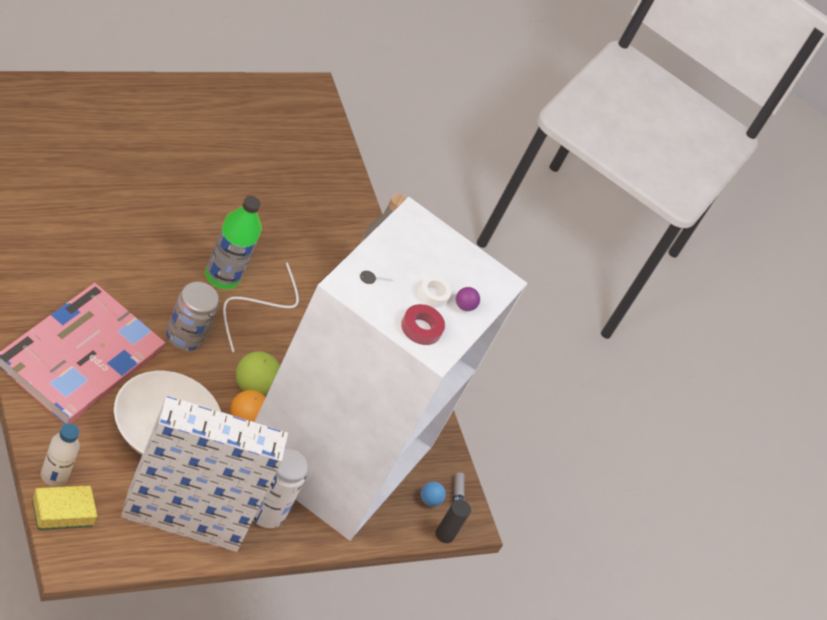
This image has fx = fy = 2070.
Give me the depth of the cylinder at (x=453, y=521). 3.53 m.
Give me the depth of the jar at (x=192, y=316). 3.58 m.
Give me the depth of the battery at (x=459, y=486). 3.65 m.
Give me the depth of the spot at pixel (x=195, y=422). 3.22 m.
